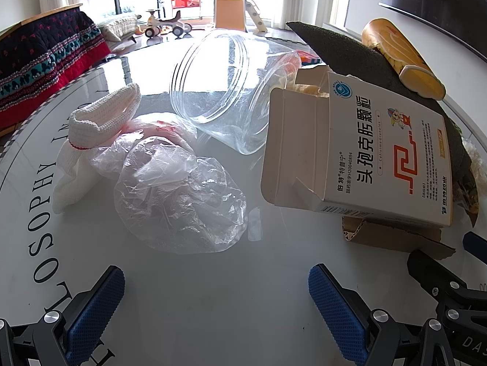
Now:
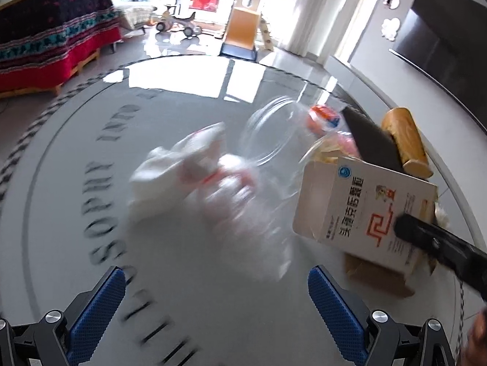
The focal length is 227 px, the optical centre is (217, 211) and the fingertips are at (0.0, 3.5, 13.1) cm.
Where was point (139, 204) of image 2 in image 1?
[60, 188]
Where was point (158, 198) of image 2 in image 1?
[76, 178]
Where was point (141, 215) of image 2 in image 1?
[65, 201]
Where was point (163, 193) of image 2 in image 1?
[76, 170]
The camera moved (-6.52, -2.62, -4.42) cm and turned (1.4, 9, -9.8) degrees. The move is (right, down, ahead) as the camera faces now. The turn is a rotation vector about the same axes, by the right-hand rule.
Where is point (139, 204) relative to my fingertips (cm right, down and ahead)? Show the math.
Match in image 1: (60, 188)
Lens distortion: too large to triangulate
Depth by eye ≈ 16.1 cm
Right of the camera ≈ -5.8 cm
Down from the camera ≈ -0.5 cm
From the fingertips = (right, down, depth) - fingertips = (-5.8, -0.5, 16.1) - (0.0, 3.5, 13.1) = (-5.8, -4.0, 3.0) cm
Between the fingers? no
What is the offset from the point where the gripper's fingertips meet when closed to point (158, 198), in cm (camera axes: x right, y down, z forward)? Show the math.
Match in image 1: (76, 178)
Lens distortion: too large to triangulate
Depth by eye ≈ 16.0 cm
Right of the camera = (x - centre x) * depth / focal length = (158 - 217) * 16.0 / 227 = -4.2 cm
Down from the camera = (y - centre y) * depth / focal length = (198 - 211) * 16.0 / 227 = -0.9 cm
From the fingertips = (right, down, depth) - fingertips = (-4.2, -0.9, 16.0) - (0.0, 3.5, 13.1) = (-4.2, -4.4, 2.9) cm
Between the fingers? no
